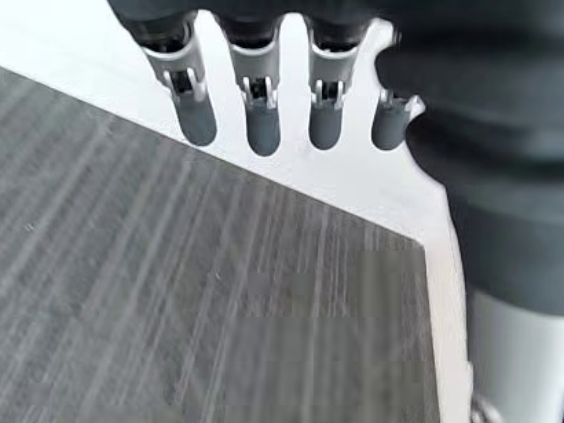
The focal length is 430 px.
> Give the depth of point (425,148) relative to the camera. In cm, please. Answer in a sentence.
Point (425,148) is at a depth of 6.4 centimetres.
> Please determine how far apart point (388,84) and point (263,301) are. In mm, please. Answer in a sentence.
Going straight from point (388,84) to point (263,301) covers 703 millimetres.
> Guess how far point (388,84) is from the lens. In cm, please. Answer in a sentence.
The estimated depth of point (388,84) from the camera is 6.7 centimetres.
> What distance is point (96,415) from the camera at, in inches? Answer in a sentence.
The depth of point (96,415) is 21.9 inches.
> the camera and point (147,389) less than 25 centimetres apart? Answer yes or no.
No.
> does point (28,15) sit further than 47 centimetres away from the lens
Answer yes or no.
Yes.
